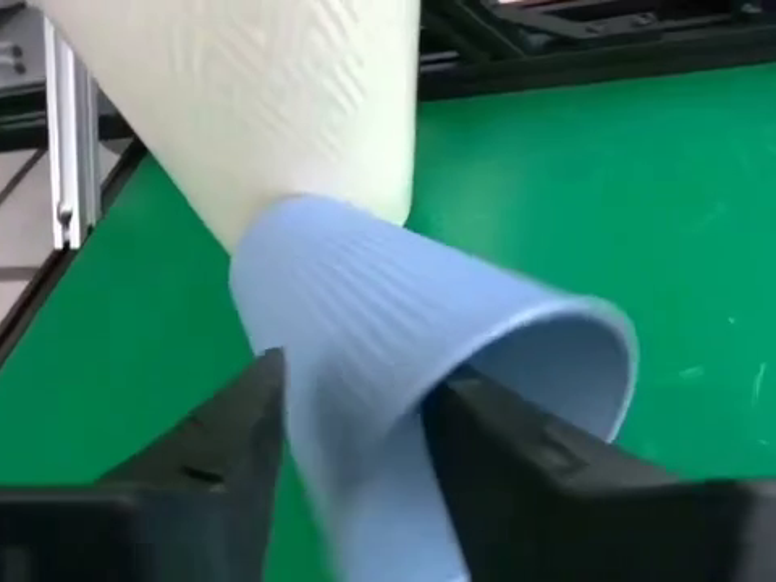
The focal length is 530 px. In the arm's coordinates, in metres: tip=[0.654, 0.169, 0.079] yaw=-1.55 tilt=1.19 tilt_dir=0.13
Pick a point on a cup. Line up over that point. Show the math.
Cup: at (414, 338)
Spot straight below the gripper: (365, 379)
Gap right in the picture ≈ 0.012 m
Gap up in the picture ≈ -0.003 m
Picture right, in the arm's axes = (cos(yaw), sin(yaw)) = (cos(-1.55), sin(-1.55)) = (0.021, -1.000)
Picture up, in the arm's axes = (-sin(yaw), cos(yaw)) = (1.000, 0.021)
Move = gap right * picture right + gap up * picture up = 0.012 * (0.021, -1.000) + (-0.003) * (1.000, 0.021) = (-0.003, -0.012) m
Target = tip + move = (0.654, 0.169) + (-0.003, -0.012) = (0.651, 0.157) m
Distance to move = sqrt((-0.003)^2 + (-0.012)^2) = 0.012 m
Lined up already (within 0.02 m)? 0.012 < 0.02, so yes
